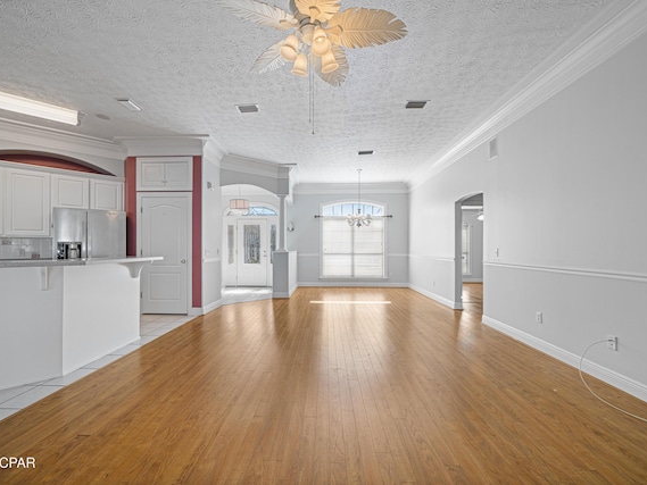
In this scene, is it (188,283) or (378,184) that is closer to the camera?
(188,283)

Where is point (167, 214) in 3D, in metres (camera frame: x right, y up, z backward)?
(-2.65, 0.48, -6.09)

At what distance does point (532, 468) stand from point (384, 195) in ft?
29.9

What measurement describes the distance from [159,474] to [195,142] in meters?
5.26

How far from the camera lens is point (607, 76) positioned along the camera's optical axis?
3.10 m

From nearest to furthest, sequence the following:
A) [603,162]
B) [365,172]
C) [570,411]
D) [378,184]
[570,411]
[603,162]
[365,172]
[378,184]

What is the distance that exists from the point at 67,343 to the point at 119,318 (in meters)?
0.88

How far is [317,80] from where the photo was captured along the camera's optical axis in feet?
12.9

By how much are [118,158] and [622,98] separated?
22.5 feet

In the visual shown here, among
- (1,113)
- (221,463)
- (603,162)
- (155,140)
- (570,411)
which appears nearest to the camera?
(221,463)

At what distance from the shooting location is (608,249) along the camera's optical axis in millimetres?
3092

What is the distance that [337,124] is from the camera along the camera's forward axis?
5.42 meters

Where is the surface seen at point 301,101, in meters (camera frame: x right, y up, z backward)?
(-0.28, 1.79, -4.57)

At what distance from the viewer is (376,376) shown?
10.6 ft

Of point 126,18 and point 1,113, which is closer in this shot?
point 126,18

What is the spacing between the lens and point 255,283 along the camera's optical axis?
1075 centimetres

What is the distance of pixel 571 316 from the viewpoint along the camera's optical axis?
3549mm

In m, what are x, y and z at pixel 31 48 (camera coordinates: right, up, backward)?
(-2.74, 1.82, -3.34)

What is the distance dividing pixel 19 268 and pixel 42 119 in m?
3.29

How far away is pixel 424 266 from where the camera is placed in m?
8.84

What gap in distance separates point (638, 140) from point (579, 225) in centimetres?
91

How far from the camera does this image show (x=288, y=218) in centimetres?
1050

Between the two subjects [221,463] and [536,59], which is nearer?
[221,463]
